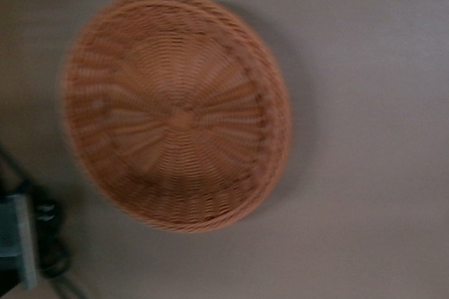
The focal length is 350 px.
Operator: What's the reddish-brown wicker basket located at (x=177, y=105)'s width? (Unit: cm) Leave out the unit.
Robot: 28.7
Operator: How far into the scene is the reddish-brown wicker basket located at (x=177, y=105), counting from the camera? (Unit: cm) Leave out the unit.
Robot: 45.8
